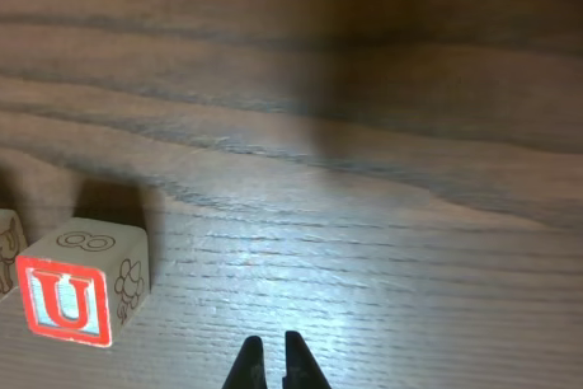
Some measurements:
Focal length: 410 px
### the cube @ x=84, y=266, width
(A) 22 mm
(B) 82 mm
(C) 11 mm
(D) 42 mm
D

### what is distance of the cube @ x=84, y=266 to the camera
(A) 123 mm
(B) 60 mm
A

